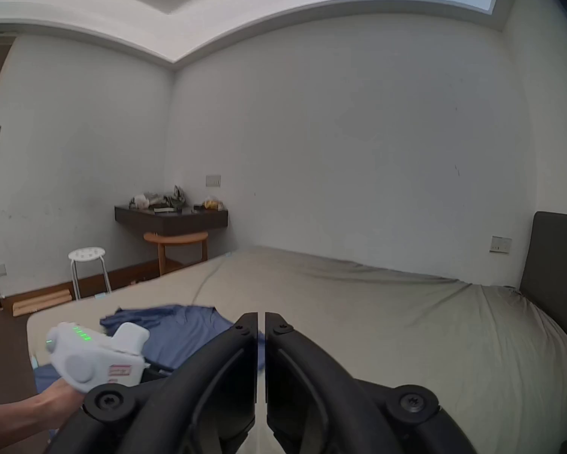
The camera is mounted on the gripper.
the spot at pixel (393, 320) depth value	2.3 ft
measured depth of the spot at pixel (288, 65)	4.4 ft
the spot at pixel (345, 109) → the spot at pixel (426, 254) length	3.4 ft
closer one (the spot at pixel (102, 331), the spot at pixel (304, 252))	the spot at pixel (102, 331)
